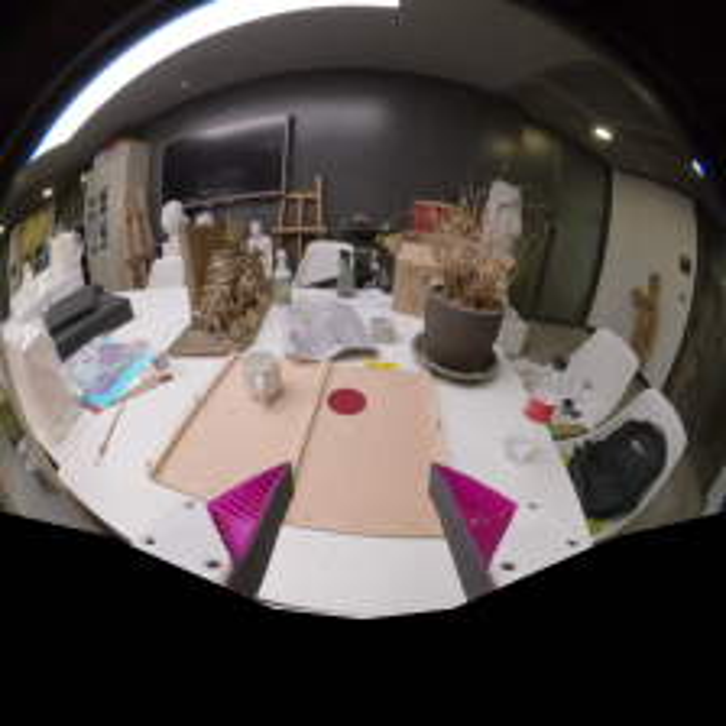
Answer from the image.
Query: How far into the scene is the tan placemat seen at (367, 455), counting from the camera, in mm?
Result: Roughly 514 mm
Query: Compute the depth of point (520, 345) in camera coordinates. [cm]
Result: Roughly 223.7 cm
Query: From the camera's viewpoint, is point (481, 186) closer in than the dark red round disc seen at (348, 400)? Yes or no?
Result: No
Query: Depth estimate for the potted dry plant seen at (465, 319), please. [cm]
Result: Roughly 64.6 cm
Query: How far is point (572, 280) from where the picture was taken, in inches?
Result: Roughly 109.5 in
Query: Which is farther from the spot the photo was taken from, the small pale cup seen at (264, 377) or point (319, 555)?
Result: The small pale cup seen at (264, 377)
